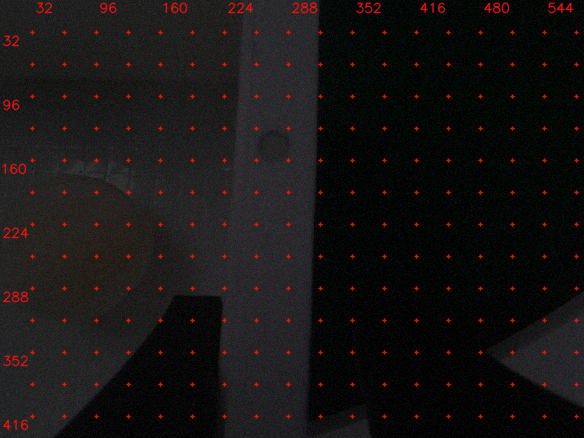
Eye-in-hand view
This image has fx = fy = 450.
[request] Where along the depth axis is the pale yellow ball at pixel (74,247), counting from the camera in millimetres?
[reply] 241 mm or so.
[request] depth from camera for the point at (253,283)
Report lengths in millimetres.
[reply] I'd say 91 mm.
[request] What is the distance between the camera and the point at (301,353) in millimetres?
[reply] Depth: 88 mm.
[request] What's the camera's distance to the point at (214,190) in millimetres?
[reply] Estimated at 315 mm.
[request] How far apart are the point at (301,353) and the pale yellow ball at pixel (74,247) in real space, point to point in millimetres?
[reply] I get 192 mm.
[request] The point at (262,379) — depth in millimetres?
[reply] 86 mm from the camera.
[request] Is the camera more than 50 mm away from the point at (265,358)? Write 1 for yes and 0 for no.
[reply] 1
